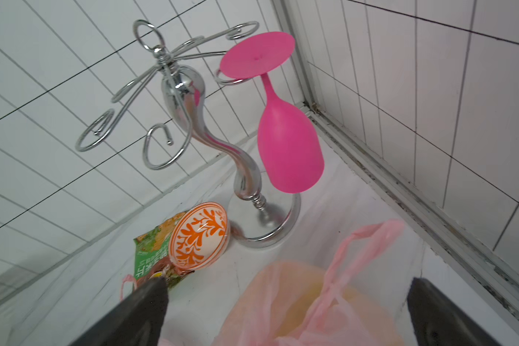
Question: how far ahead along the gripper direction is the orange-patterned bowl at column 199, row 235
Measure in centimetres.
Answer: 28.9 cm

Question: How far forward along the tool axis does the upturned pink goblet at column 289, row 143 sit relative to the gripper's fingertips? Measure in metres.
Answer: 0.199 m

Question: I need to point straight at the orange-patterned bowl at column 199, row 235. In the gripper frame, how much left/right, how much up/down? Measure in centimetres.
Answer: Left 17.0 cm / down 25.8 cm

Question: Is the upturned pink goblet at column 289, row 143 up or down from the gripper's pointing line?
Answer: Down

